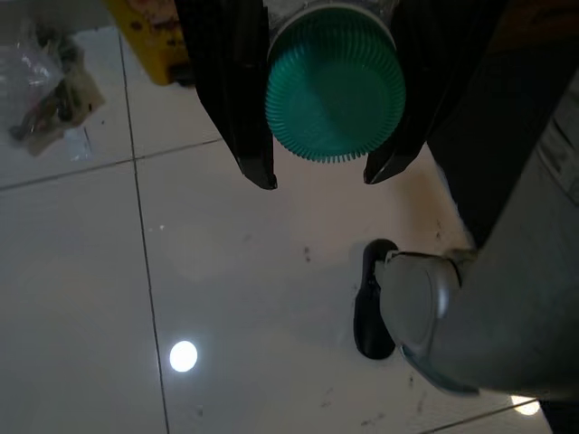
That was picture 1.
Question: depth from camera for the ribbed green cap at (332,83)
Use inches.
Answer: 2.7 inches

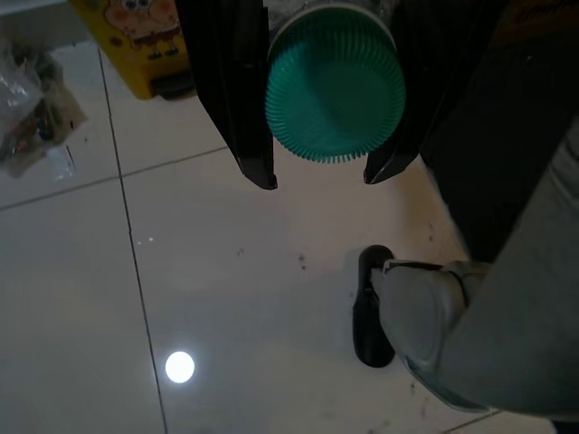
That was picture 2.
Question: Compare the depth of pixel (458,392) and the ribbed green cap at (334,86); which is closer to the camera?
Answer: the ribbed green cap at (334,86)

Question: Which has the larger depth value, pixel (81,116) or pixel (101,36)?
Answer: pixel (81,116)

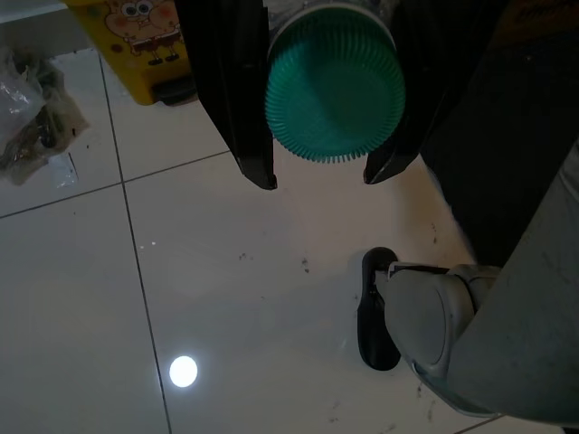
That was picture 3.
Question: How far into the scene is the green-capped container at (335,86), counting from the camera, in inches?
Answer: 2.6 inches

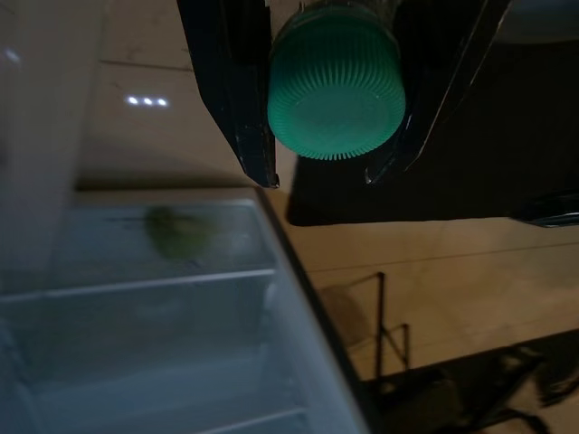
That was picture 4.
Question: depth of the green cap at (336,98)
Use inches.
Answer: 2.8 inches

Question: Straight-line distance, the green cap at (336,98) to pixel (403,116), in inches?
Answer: 0.7 inches

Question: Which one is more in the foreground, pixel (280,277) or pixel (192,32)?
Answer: pixel (192,32)

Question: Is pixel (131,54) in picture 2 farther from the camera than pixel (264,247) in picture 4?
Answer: no

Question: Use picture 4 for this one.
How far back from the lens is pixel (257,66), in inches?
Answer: 2.7 inches

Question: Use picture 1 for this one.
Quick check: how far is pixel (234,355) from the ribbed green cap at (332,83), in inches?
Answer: 22.9 inches

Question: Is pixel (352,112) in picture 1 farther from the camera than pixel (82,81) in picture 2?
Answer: no

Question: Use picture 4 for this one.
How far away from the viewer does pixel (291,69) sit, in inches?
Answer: 2.7 inches

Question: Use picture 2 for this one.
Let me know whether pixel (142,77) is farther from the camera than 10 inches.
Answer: yes

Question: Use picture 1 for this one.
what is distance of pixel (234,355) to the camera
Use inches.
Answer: 23.1 inches

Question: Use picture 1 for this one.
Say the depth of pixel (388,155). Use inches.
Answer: 3.6 inches

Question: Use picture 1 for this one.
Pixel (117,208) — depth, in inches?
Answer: 25.5 inches

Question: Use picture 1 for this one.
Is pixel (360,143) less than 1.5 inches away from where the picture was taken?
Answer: no

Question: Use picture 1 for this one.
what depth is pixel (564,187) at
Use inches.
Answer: 5.5 inches

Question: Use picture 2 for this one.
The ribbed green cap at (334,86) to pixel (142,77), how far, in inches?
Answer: 26.8 inches

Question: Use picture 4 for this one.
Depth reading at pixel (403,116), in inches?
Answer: 3.1 inches

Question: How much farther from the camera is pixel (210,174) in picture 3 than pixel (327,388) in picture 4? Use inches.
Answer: 5.4 inches

